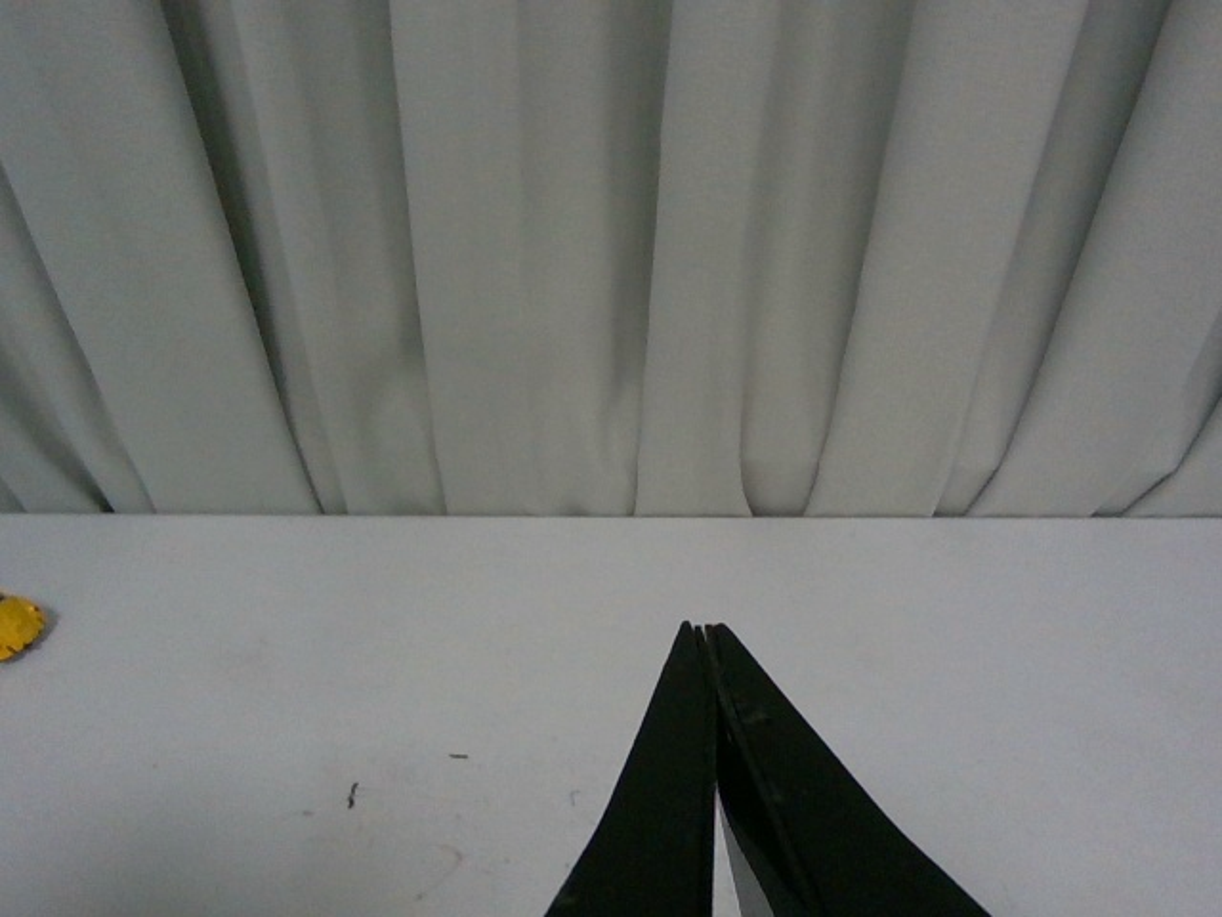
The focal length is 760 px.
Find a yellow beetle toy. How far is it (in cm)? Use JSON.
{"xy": [16, 623], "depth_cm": 46.2}
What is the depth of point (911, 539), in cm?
56.6
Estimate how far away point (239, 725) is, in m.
0.426
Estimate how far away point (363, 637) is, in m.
0.482
